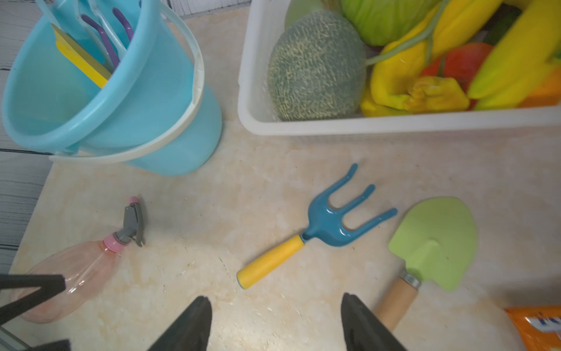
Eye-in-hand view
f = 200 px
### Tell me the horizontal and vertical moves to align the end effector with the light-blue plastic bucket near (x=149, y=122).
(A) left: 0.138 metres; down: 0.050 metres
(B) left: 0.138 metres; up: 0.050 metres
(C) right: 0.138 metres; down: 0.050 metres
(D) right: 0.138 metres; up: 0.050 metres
B

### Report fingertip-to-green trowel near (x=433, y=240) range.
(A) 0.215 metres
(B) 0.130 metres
A

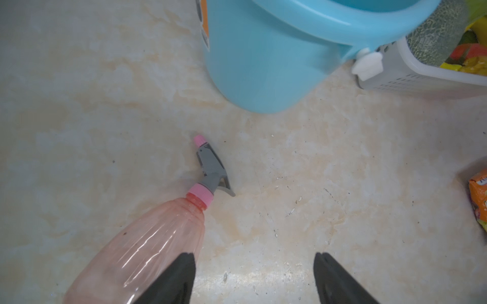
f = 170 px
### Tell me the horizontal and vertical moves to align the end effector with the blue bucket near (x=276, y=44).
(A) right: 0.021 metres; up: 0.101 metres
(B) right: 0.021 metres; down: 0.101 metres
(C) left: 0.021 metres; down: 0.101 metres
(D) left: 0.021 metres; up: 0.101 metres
A

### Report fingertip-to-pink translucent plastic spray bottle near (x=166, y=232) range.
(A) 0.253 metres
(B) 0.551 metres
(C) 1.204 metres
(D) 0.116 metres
D

